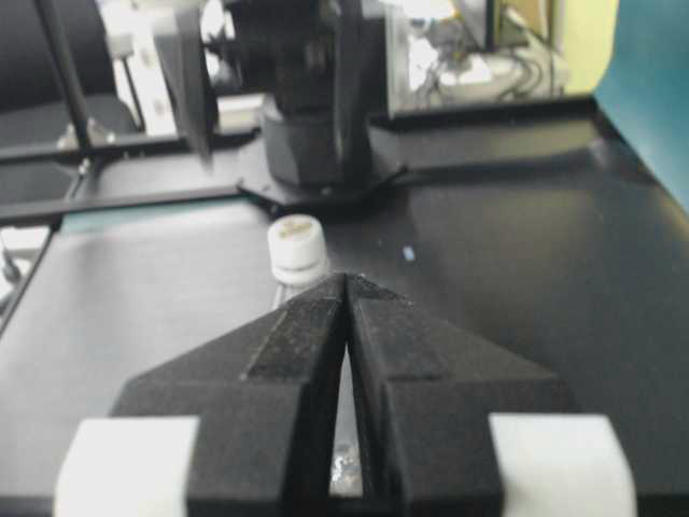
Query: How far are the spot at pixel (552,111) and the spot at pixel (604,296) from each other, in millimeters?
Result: approx 400 millimeters
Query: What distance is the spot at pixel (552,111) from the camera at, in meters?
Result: Maybe 0.944 meters.
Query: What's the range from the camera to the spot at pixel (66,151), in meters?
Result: It's about 0.963 meters away.
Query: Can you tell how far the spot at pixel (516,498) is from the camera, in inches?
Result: Maybe 3.1 inches.
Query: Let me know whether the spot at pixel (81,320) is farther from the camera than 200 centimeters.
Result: Nope.
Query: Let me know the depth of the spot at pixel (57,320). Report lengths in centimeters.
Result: Its depth is about 68.0 centimeters.
